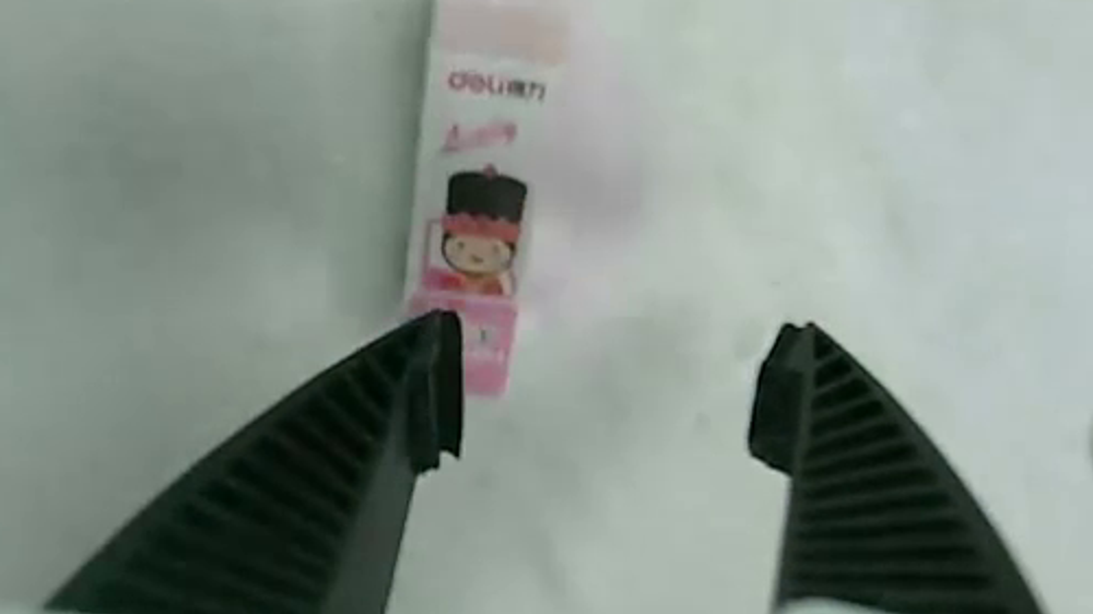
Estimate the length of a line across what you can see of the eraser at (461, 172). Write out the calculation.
True size ≈ 1.9 cm
Opposite edges: (415, 167), (541, 183)
Size in the image = √((541 − 415)² + (183 − 167)²) = 127 px
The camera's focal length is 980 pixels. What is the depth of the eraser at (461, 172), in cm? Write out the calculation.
Depth = focal length × true size ÷ size in the image = 980 × 1.9 ÷ 127 = 14.7 cm
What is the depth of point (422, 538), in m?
0.190
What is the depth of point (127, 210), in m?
0.161
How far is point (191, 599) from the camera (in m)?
0.084
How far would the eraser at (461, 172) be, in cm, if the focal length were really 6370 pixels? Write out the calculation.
Depth = focal length × true size ÷ size in the image = 6370 × 1.9 ÷ 127 = 95.3 cm
